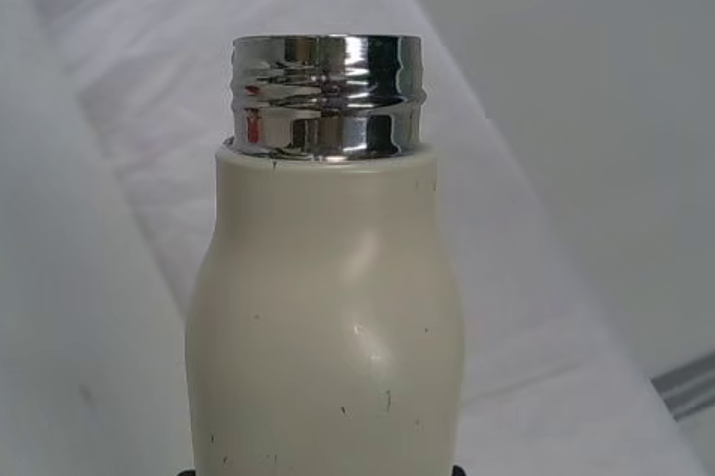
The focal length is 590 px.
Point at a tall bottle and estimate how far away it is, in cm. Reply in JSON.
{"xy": [325, 325], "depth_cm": 11.5}
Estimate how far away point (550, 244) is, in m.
0.476
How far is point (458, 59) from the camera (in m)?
0.712
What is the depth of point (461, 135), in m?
0.496
